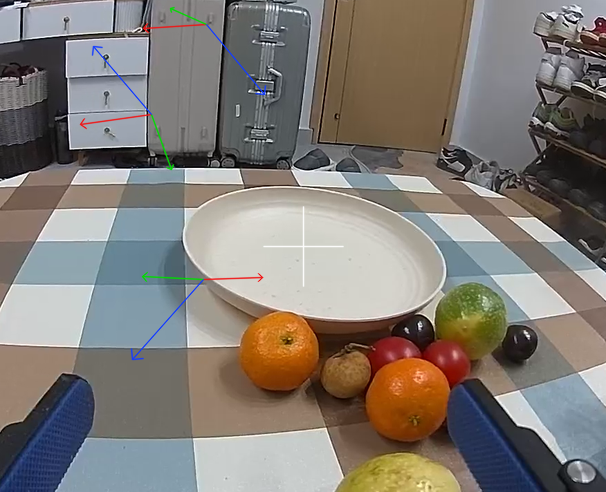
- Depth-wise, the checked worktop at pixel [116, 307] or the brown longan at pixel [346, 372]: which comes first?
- The brown longan
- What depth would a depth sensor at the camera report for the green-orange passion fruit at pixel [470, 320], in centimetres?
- Around 23.0 cm
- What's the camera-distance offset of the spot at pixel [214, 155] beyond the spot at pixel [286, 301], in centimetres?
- Around 150.5 cm
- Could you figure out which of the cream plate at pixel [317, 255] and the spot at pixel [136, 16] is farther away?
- The spot at pixel [136, 16]
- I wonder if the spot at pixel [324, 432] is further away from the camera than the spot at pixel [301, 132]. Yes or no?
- No
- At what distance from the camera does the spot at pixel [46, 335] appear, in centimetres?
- Around 22.0 cm
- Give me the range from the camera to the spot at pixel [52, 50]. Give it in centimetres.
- Around 159.2 cm
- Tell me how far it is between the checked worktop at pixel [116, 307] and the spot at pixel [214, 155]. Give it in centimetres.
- Around 161.6 cm
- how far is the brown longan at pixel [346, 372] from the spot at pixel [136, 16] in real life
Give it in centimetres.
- Around 172.6 cm
